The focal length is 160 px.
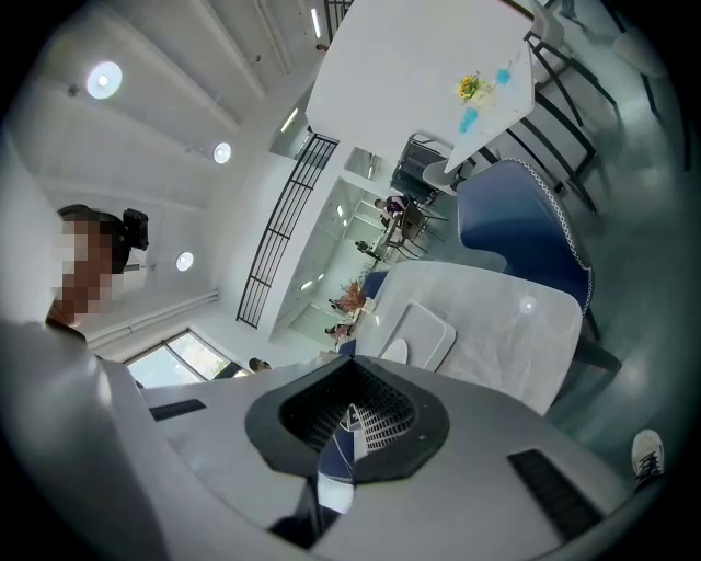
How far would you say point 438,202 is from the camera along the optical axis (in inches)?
110.04

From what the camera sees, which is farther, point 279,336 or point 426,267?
point 279,336

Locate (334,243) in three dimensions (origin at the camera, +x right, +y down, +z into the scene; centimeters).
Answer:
(-62.4, -113.1, 578.1)

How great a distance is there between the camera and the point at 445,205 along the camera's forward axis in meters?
2.401

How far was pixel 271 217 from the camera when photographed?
398.5 centimetres

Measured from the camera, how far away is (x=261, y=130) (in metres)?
3.406

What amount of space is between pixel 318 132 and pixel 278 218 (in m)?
2.495

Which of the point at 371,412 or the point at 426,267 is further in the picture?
the point at 426,267

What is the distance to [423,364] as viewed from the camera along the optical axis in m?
0.349

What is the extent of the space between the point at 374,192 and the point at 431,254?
244.7cm

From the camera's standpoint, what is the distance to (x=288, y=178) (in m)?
3.842

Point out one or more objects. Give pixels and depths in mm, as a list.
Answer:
- tray (434,333): 367 mm

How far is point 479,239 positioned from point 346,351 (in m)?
0.988

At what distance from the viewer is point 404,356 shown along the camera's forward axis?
1.433ft

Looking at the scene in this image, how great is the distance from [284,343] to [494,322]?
536.9 cm

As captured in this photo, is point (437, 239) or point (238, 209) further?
point (238, 209)

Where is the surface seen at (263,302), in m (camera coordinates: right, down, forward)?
(-2.559, 0.786, 4.416)

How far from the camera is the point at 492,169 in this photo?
0.925ft
